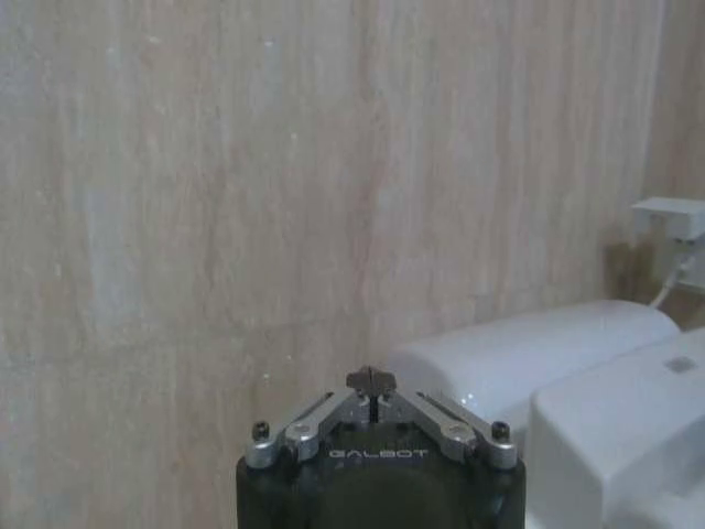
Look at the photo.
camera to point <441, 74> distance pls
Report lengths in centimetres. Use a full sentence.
Measured from the camera, point <441, 74> is 46.4 cm away.
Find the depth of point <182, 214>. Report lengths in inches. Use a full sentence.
Point <182, 214> is at a depth of 13.3 in.
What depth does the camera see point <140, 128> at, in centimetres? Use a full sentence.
The range from the camera to point <140, 128> is 31.5 cm.
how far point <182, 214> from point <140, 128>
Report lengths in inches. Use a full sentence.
The 3D distance between point <182, 214> and point <140, 128> comes to 2.6 in.
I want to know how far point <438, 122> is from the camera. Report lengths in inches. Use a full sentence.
The z-distance from the camera to point <438, 122> is 18.6 in.
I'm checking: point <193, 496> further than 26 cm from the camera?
Yes.
